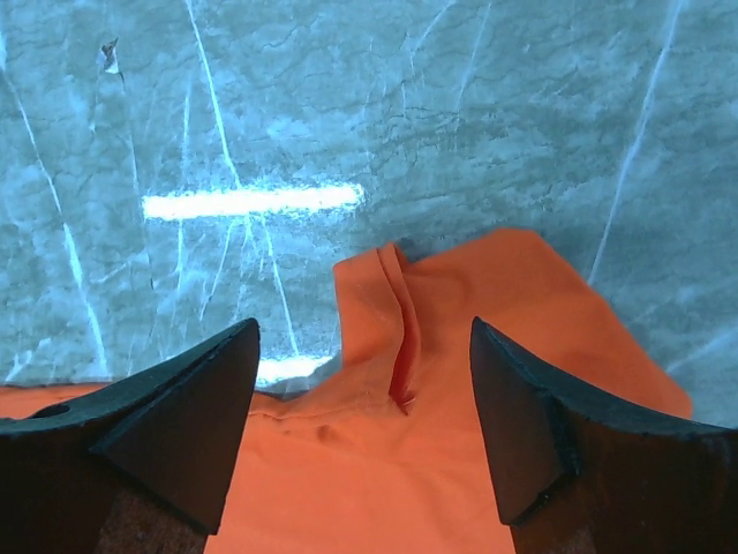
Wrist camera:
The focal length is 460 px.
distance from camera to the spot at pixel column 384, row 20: 0.194m
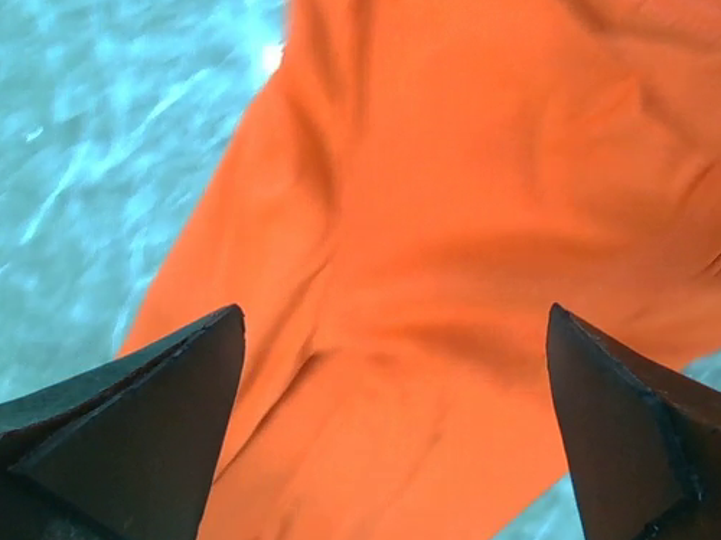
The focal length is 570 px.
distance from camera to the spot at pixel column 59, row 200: 0.330m
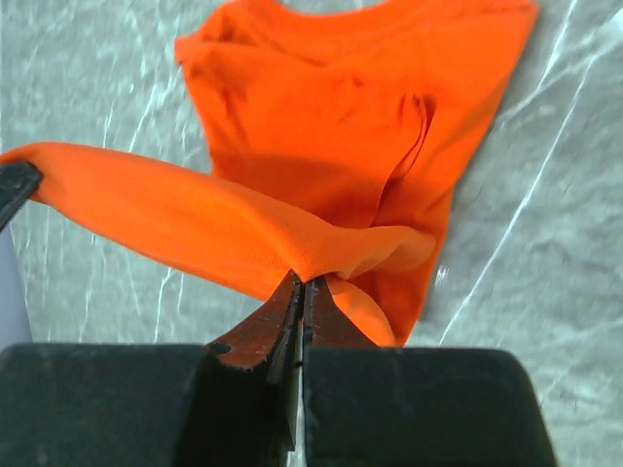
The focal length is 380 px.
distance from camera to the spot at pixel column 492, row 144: 0.246m
